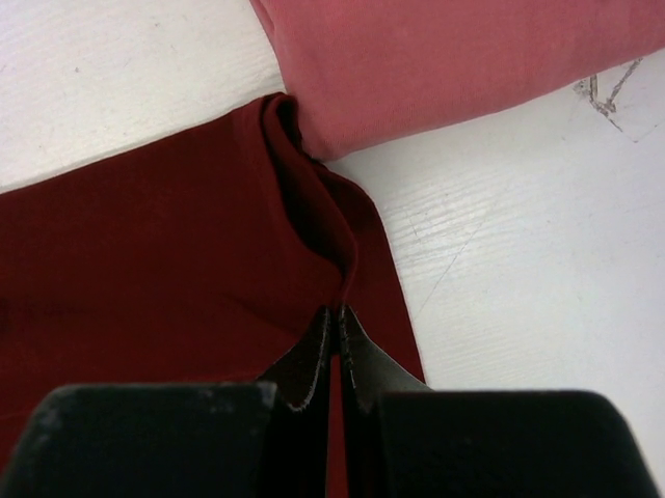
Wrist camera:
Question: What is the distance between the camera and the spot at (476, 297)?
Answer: The camera is 0.230 metres from the spot at (476, 297).

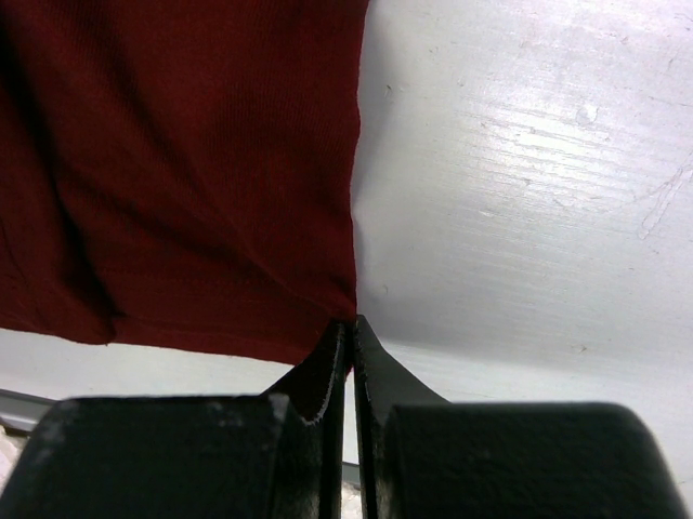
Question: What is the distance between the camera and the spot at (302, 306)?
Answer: The camera is 0.151 metres from the spot at (302, 306).

